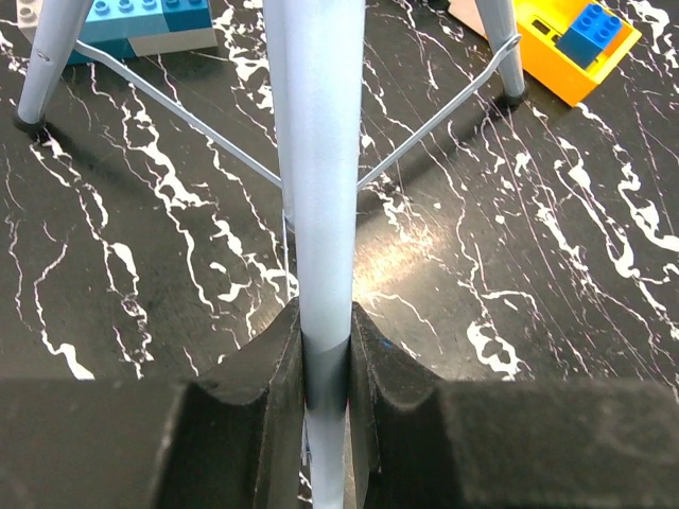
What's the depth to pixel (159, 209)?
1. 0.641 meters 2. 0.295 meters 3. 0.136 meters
2
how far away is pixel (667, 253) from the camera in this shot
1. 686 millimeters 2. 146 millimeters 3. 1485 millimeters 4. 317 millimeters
4
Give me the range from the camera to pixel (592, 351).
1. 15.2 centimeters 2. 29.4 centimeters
2
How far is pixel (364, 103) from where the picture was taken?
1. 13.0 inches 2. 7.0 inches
1
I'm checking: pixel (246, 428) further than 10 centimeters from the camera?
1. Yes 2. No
2
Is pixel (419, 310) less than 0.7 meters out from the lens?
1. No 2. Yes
2
